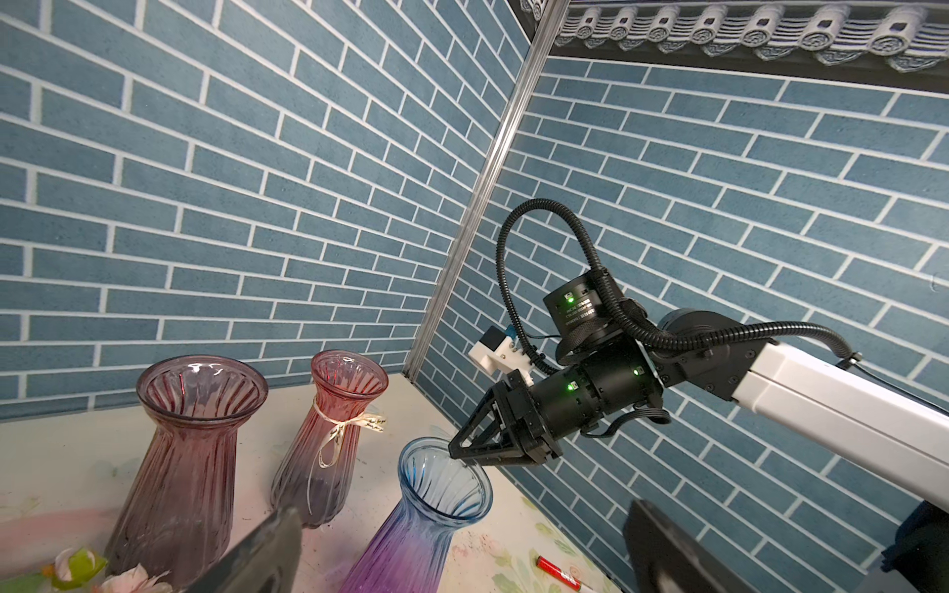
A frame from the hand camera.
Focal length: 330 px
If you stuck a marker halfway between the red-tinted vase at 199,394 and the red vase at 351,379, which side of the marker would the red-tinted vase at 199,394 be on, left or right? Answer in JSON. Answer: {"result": "left"}
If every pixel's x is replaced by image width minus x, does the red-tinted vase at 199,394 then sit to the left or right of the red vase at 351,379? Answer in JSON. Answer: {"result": "right"}
